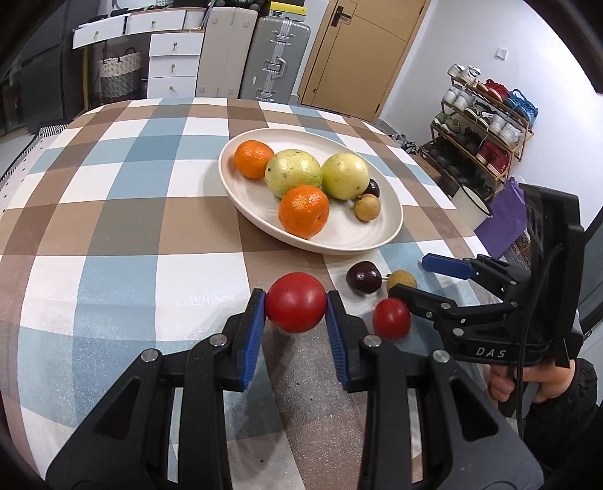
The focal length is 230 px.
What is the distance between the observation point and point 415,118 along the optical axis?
222.9 cm

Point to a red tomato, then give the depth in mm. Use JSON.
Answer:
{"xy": [296, 302], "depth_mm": 107}

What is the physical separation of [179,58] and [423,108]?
2598mm

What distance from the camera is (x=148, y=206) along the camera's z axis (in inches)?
7.85

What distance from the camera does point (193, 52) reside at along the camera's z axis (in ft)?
4.63

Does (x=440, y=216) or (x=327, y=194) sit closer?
(x=327, y=194)

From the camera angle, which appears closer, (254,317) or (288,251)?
(254,317)

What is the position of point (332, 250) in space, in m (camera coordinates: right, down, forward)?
(0.031, 0.012, 0.191)

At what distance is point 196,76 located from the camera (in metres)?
1.60

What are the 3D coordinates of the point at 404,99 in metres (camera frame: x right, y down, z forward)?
(1.408, -1.761, 2.356)

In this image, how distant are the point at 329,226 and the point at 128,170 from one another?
25.3 centimetres

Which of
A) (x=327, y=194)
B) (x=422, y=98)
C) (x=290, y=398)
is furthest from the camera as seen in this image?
(x=422, y=98)

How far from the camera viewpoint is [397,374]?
55mm

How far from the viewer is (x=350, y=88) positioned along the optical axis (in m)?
2.38

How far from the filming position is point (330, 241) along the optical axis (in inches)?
9.12

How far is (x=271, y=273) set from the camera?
193 millimetres

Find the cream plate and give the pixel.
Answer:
(339, 241)

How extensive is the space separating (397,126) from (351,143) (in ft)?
8.96

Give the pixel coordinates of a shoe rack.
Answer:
(486, 124)

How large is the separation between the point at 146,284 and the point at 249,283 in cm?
8.4
